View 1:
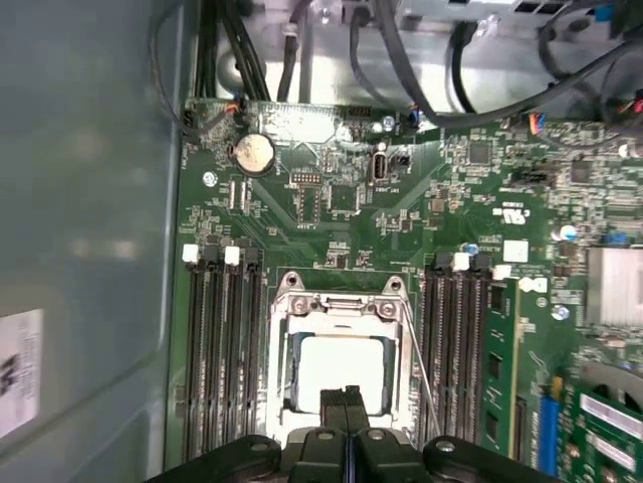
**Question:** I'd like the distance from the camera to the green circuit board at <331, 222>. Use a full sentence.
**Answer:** Along the camera's viewing axis, the green circuit board at <331, 222> is 0.215 m out.

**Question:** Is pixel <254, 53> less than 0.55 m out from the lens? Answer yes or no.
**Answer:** Yes.

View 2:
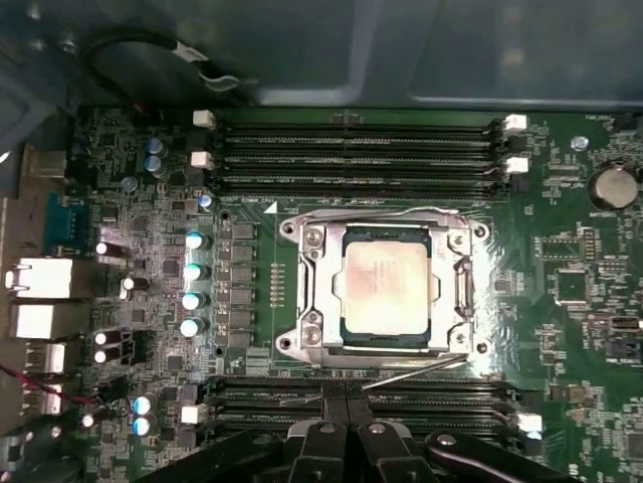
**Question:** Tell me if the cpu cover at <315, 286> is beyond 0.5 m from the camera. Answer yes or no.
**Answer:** No.

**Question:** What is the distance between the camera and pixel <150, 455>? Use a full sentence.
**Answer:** From where the picture was taken, pixel <150, 455> is about 0.187 m away.

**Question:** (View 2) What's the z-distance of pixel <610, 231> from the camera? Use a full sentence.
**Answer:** Seen from the camera, pixel <610, 231> lies at a depth of 0.196 m.

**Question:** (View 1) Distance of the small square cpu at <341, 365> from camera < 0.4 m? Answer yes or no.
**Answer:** Yes.

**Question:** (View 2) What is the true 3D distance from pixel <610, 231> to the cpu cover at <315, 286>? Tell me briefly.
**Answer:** Straight-line distance, pixel <610, 231> to the cpu cover at <315, 286>: 0.149 m.

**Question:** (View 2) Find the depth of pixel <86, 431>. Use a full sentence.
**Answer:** Pixel <86, 431> appears at a camera distance of 0.188 m.

